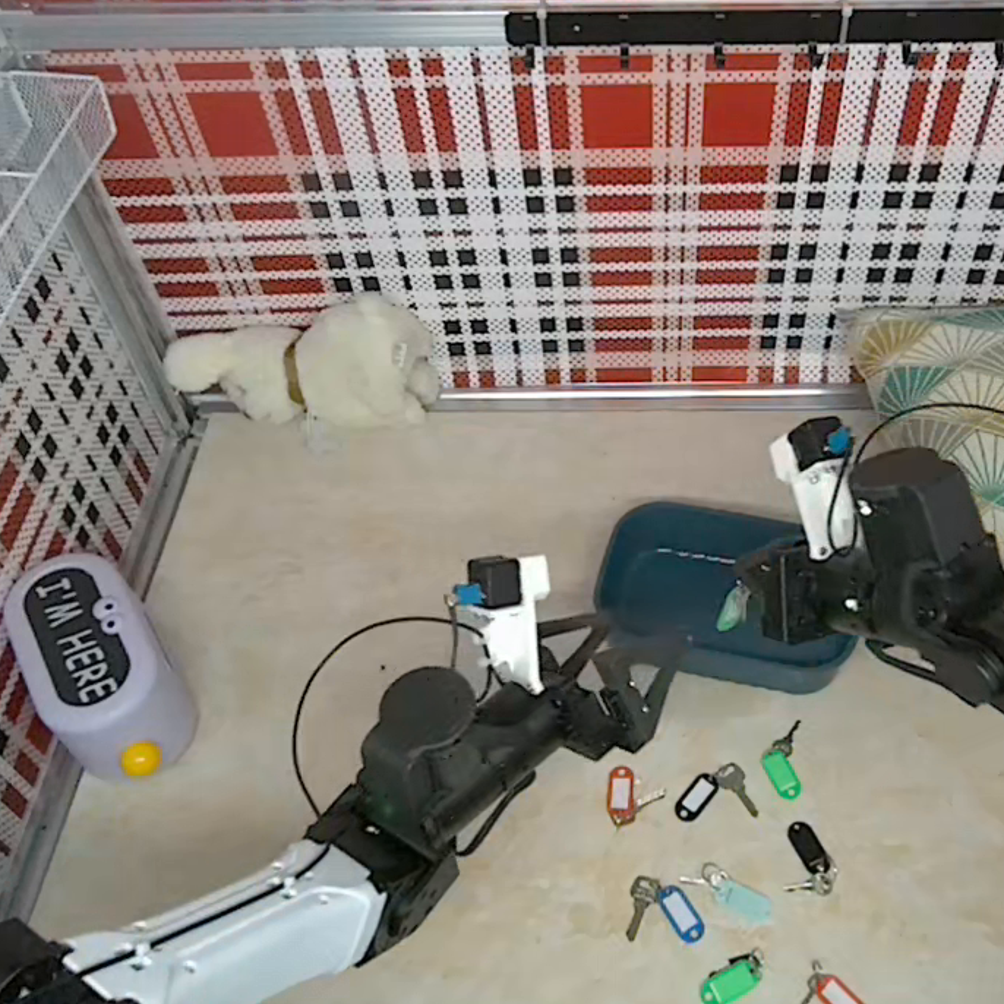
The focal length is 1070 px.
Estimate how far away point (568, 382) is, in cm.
129.4
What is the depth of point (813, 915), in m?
0.87
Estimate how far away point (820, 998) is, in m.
0.82
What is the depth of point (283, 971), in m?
0.55
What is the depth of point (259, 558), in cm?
110.3
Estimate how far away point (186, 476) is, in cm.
118.2
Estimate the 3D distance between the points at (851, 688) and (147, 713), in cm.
61.1
